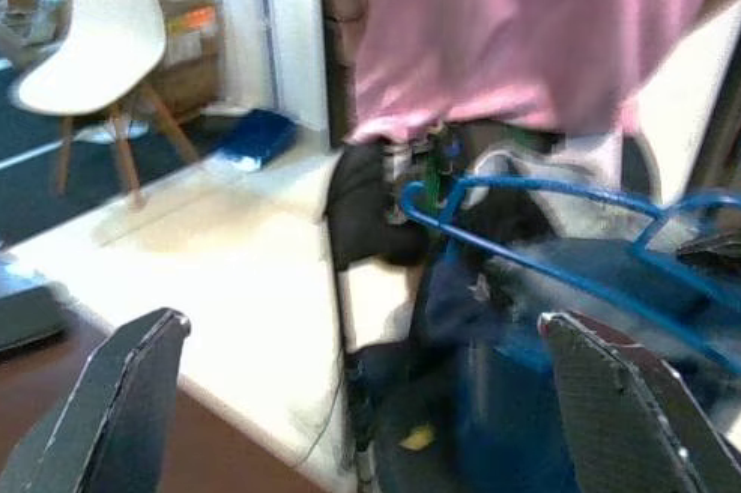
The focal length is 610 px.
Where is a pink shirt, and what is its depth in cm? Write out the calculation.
Location: (525, 8)
Opposite edges: (368, 15), (695, 15)
Size in pixels = 695 - 368 = 327 px
Physical size ~ 34.4 cm
Depth = focal length * physical size / size in pixels = 610 * 34.4 / 327 = 64.2 cm
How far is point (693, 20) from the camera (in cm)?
63.8
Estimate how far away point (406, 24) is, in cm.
68.0
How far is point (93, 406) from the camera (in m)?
0.08
